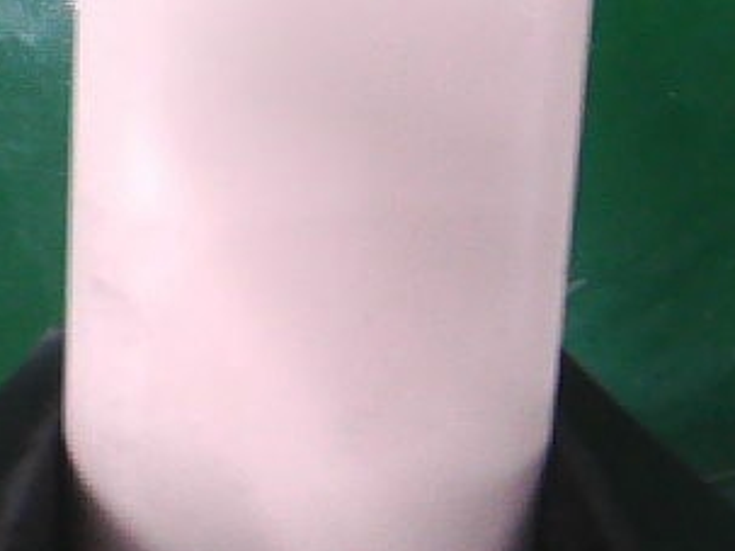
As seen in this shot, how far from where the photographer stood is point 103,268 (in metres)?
0.093

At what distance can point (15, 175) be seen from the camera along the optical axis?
0.939 ft

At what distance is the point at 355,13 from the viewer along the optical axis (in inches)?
3.20

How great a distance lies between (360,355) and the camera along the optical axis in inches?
3.55

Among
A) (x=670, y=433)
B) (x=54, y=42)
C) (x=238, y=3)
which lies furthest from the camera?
(x=670, y=433)

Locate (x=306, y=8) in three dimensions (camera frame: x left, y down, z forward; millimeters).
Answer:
(4, -18, 80)

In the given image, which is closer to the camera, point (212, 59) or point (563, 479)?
point (212, 59)

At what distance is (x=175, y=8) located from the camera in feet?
0.273

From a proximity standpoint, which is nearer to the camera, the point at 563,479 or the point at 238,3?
the point at 238,3

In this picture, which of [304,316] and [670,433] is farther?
[670,433]

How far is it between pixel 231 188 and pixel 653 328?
228 millimetres

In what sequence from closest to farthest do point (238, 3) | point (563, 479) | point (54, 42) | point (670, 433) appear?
point (238, 3) → point (563, 479) → point (54, 42) → point (670, 433)

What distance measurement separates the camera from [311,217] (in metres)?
0.086

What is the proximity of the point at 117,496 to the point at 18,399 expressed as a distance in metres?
0.019

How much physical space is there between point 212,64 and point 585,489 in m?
0.045

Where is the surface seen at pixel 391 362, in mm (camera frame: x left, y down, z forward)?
(-2, 6, 91)

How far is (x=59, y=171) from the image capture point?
28.5 cm

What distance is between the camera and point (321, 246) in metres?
0.087

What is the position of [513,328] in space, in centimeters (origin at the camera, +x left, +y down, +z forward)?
(-1.1, 0.4, 9.5)

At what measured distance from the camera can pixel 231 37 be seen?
82mm

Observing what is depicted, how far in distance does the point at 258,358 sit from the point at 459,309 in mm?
16
